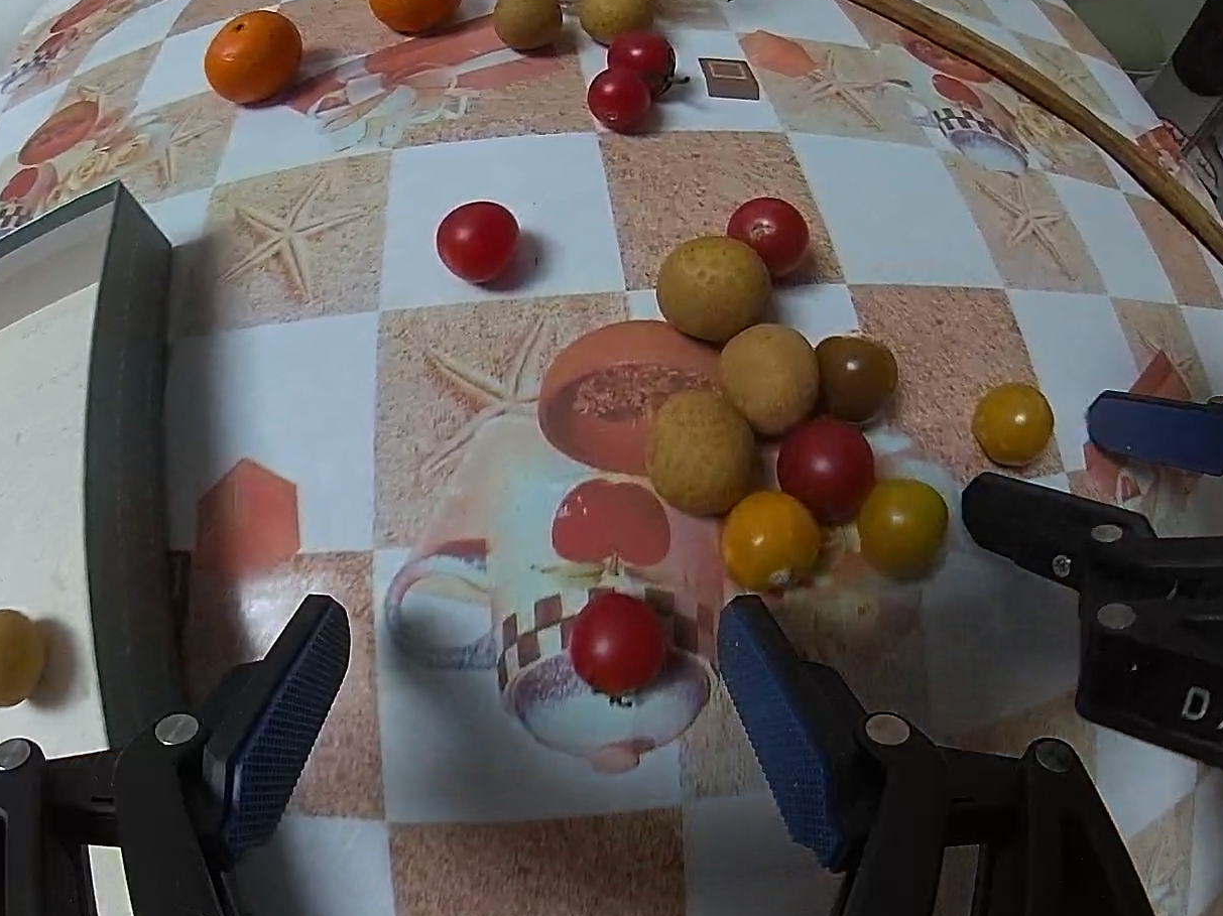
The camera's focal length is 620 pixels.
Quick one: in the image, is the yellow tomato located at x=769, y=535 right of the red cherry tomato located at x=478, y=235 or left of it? Right
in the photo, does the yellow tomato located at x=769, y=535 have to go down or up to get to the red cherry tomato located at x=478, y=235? Up
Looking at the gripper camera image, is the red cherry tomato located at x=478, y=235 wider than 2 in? No
